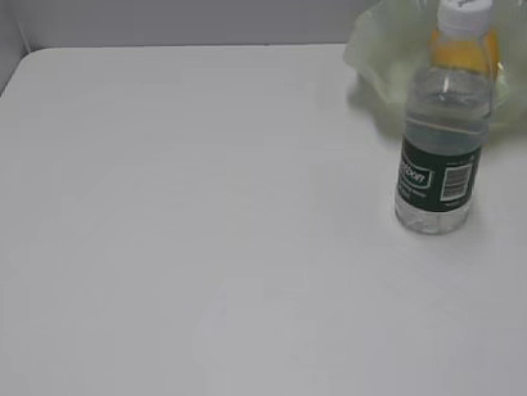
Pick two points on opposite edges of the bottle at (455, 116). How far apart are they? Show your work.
True span ≈ 5.5 cm
Endpoints: (407, 108), (488, 122)
Apparent span = √((488 - 407)² + (122 - 108)²) = 82 px
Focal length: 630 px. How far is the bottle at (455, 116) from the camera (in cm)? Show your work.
Depth = focal length × true span / apparent span = 630 × 5.5 / 82 = 42.3 cm
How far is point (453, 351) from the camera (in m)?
0.419
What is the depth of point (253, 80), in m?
0.642
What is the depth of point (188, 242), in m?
0.488
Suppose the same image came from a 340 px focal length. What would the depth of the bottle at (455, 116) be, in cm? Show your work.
Depth = focal length × true span / apparent span = 340 × 5.5 / 82 = 22.8 cm
